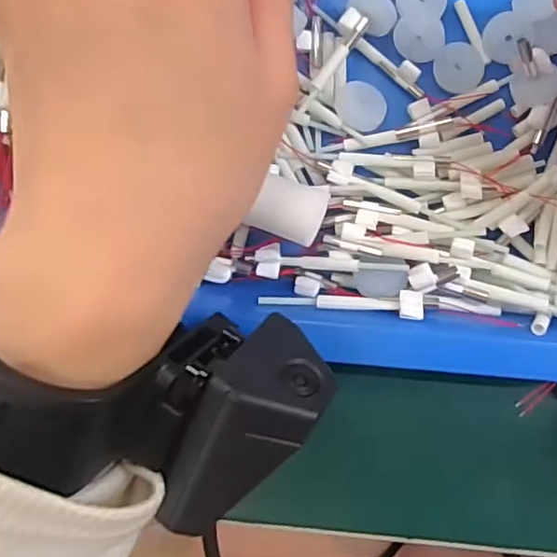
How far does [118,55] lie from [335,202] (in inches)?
4.28

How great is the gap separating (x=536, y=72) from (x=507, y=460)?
0.15 meters

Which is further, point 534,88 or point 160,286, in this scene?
point 534,88

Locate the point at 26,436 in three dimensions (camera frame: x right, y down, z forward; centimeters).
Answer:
(-5.5, 3.4, 15.2)

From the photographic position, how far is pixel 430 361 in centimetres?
20.2

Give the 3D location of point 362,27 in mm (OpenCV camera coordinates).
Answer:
(33, -102, 211)

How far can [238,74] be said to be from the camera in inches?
5.52

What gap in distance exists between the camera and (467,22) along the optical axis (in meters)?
0.22

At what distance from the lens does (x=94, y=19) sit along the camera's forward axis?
130mm

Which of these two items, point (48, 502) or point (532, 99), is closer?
point (48, 502)

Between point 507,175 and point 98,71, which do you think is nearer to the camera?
point 98,71

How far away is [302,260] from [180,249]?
0.259 ft

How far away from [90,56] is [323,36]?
0.396 ft

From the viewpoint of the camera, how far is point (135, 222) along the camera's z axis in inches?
5.66

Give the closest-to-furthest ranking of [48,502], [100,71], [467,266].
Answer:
[100,71]
[48,502]
[467,266]

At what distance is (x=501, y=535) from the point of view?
208 mm

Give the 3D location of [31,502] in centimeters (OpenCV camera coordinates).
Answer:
(-5.4, 4.9, 15.5)

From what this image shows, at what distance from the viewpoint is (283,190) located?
0.20 metres

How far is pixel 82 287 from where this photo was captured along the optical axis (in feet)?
0.49

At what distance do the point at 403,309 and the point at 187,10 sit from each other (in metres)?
0.12

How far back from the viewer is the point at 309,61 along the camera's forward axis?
22.5 centimetres

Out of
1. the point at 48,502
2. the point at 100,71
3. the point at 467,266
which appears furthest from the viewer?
the point at 467,266

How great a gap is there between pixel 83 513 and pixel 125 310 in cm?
5.0
